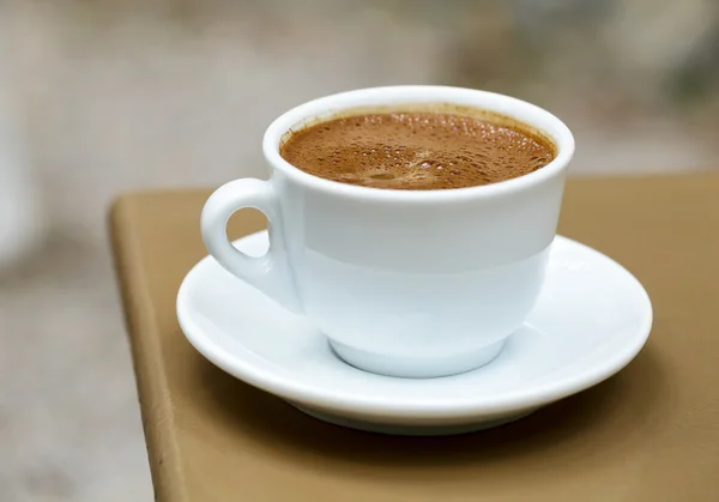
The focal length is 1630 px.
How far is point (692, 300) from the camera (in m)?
0.48
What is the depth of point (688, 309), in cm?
47.2
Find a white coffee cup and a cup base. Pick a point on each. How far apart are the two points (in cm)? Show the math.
White coffee cup: pixel (399, 245), depth: about 40.3 cm
Cup base: pixel (416, 363), depth: about 42.3 cm
Difference across the image: about 3.1 cm
Depth difference = 42.3 - 40.3 = 2.0 cm
Distance = sqrt(difference across the image^2 + depth difference^2) = sqrt(3.1^2 + 2.0^2) = 3.7 cm
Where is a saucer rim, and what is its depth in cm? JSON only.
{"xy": [414, 406], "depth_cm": 38.1}
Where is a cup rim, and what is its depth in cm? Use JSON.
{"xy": [409, 100], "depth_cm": 47.7}
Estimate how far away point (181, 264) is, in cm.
50.6
